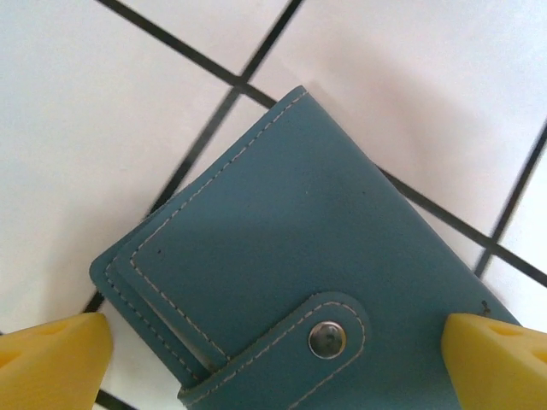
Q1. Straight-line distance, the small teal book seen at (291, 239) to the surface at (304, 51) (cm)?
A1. Looks like 6.4 centimeters.

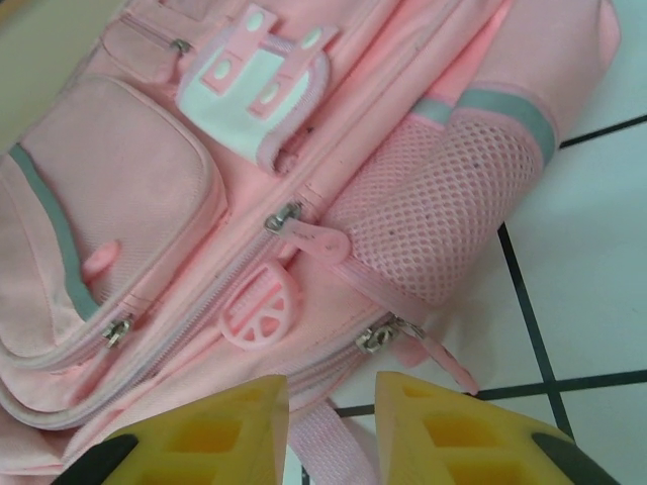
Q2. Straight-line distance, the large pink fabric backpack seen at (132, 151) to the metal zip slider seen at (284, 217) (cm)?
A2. Looks like 13.1 centimeters.

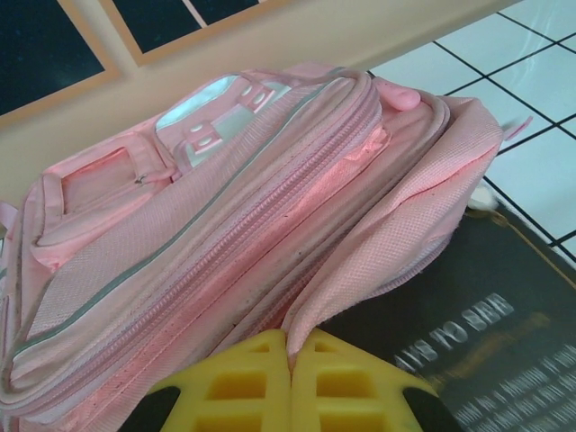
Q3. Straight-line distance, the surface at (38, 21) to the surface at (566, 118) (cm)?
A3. Looks like 52.0 centimeters.

